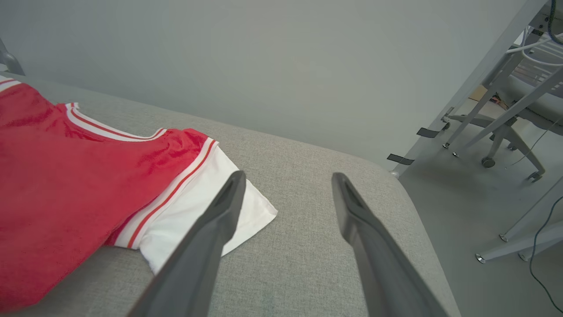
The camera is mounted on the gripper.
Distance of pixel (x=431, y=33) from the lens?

Approx. 37.2 cm

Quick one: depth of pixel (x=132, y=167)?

Approx. 23.4 cm

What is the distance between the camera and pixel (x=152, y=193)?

Approx. 22.1 cm

